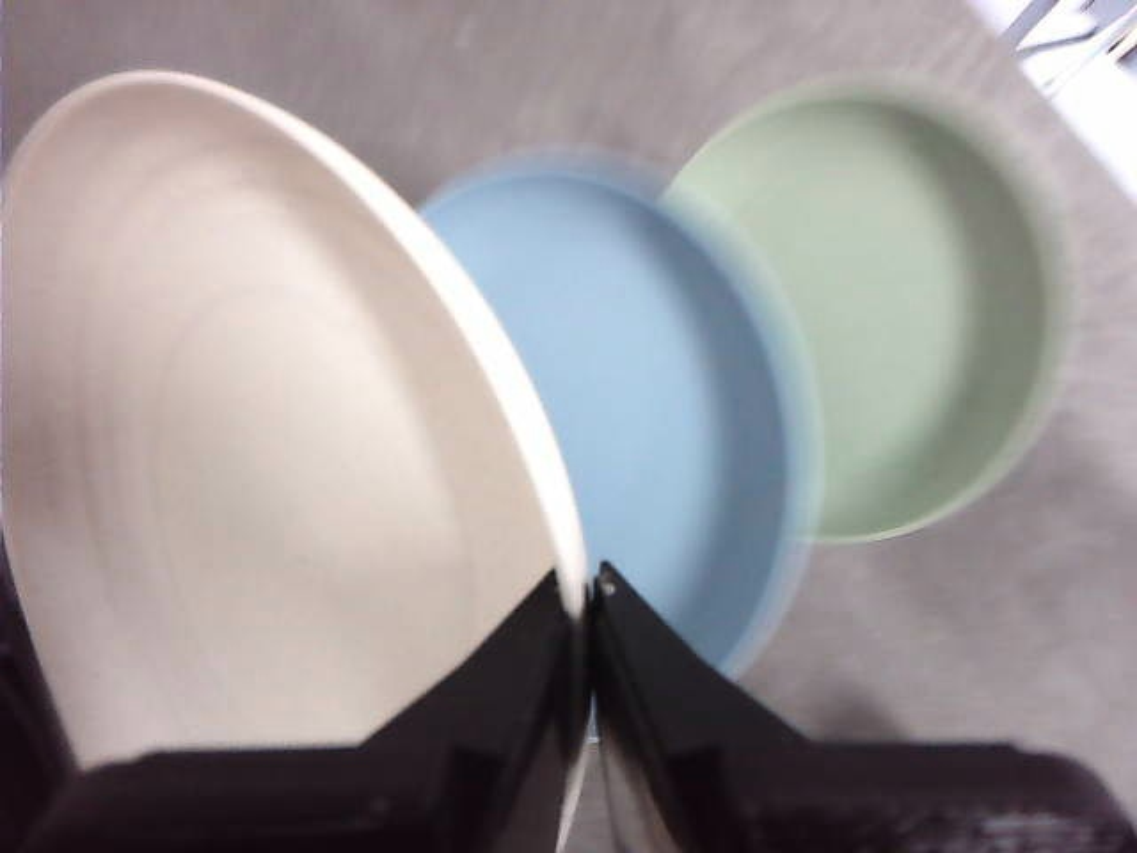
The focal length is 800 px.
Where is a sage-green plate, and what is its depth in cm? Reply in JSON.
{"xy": [906, 244], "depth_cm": 35.4}
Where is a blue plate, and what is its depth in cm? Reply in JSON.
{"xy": [658, 354], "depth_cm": 27.5}
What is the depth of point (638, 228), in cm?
27.1
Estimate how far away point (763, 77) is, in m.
0.455
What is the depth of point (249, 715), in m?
0.200
